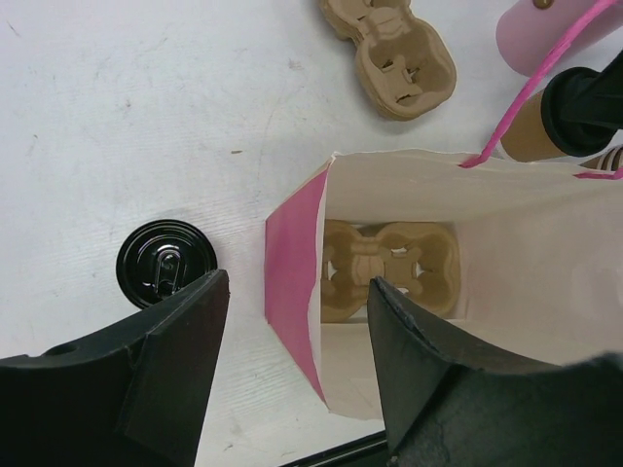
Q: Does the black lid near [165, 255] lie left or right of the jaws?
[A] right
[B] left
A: B
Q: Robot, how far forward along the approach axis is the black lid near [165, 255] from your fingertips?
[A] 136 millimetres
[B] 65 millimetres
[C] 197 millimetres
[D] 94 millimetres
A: A
